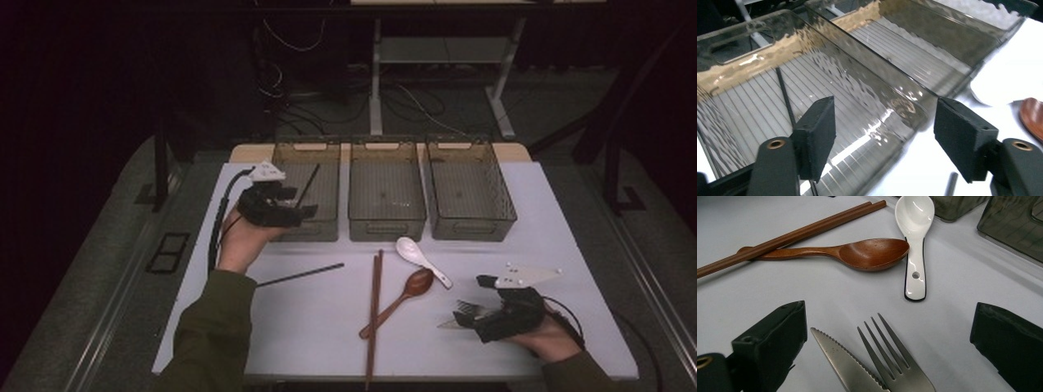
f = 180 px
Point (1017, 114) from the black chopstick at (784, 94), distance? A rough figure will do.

Approximately 0.34 m

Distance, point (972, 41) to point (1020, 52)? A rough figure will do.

Approximately 0.15 m

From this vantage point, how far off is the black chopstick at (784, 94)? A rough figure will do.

Approximately 0.26 m

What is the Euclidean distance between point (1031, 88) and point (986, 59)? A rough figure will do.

Approximately 0.14 m

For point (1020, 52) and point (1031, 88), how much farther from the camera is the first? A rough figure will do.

Approximately 0.06 m

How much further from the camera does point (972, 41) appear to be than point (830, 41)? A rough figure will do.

Approximately 0.06 m

